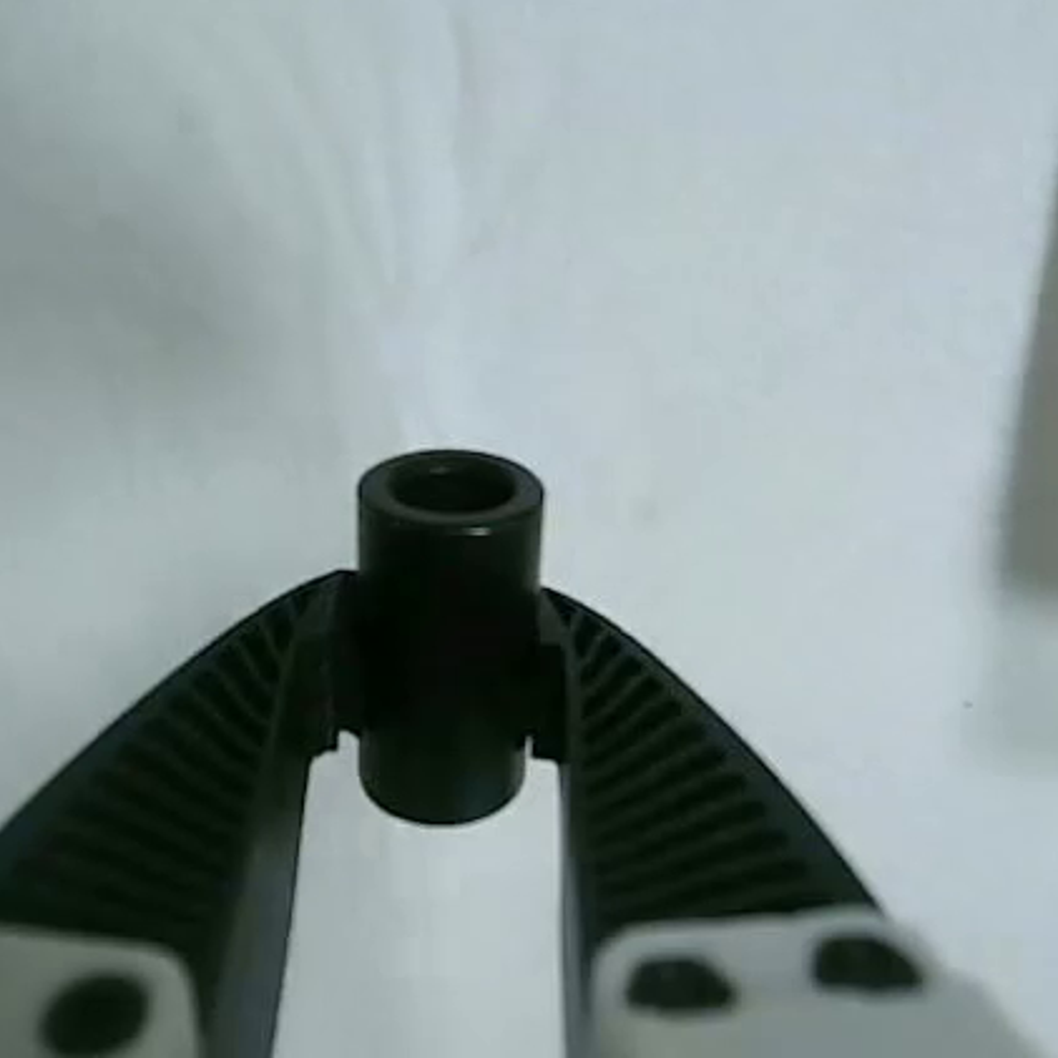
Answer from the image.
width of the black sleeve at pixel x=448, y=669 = 2.5 cm
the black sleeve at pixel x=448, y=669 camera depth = 12.7 cm
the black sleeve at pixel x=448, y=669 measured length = 4.5 cm
